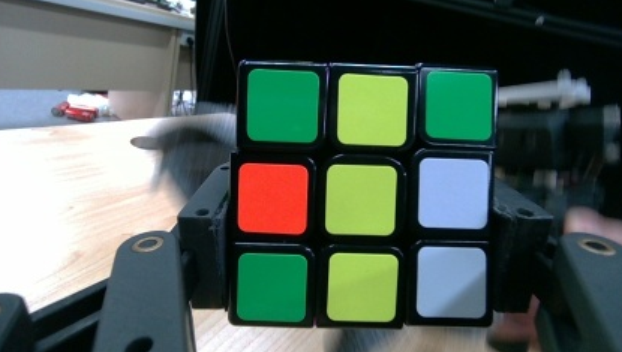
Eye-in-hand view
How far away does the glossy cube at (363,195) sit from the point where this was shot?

73 mm

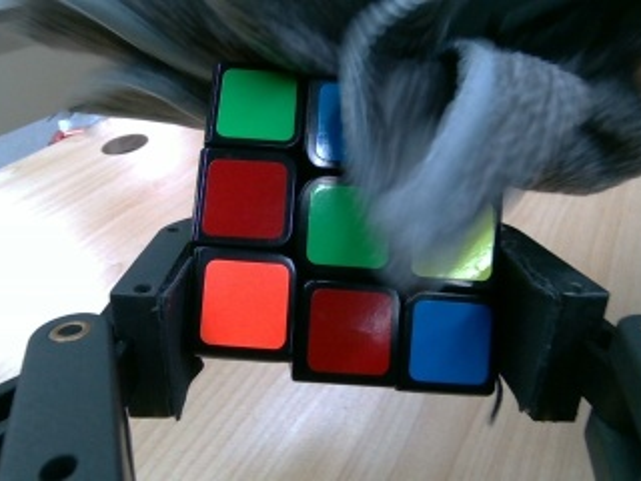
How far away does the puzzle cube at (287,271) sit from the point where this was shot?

84 mm

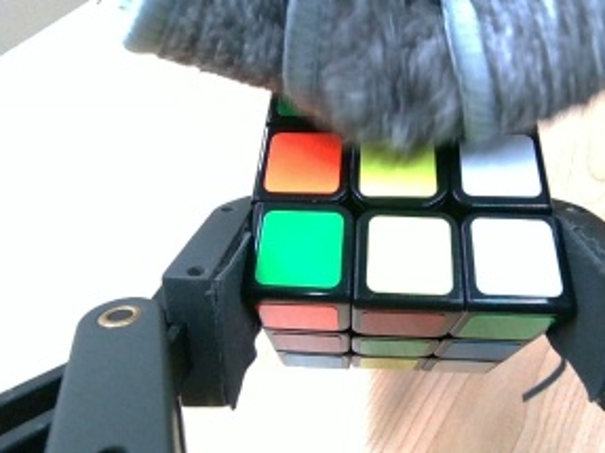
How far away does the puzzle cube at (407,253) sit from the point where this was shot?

72 mm

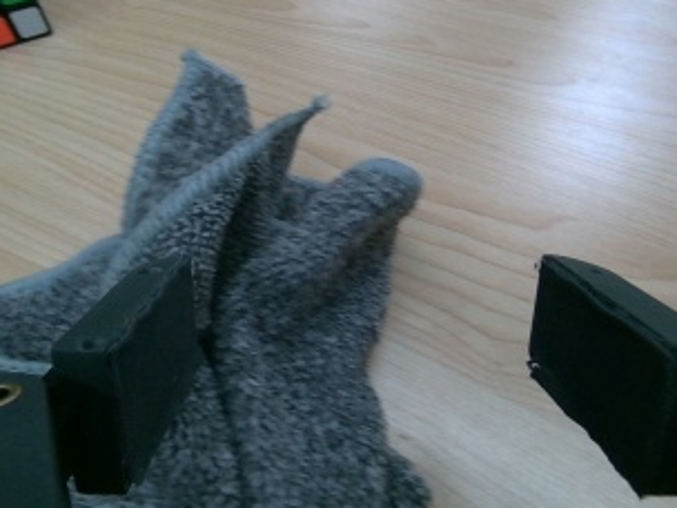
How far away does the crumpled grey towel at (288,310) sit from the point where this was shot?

139 mm

